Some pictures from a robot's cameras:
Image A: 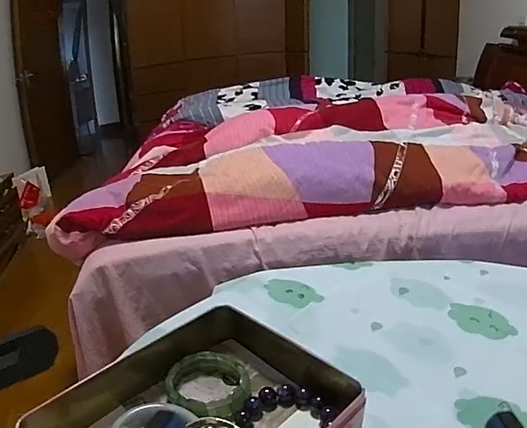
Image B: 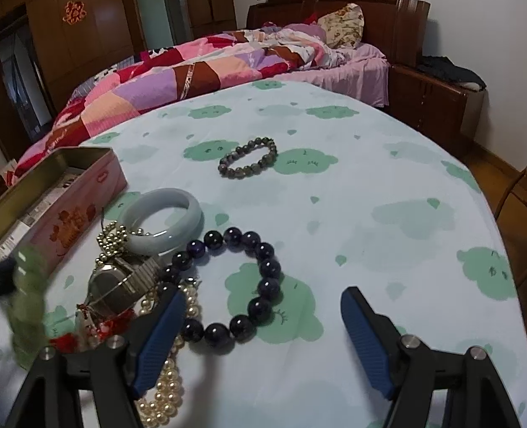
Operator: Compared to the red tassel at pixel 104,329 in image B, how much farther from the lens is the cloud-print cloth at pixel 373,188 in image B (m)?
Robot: 0.08 m
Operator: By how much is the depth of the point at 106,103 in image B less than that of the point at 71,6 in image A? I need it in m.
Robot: 3.01 m
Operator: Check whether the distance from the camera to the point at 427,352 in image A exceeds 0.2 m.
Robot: Yes
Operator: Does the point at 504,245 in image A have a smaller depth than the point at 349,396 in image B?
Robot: No
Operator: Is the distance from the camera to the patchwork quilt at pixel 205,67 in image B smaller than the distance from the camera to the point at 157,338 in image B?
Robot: No
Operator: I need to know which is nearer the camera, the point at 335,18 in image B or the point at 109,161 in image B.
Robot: The point at 109,161 in image B
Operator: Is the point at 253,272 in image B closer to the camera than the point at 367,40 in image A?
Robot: Yes
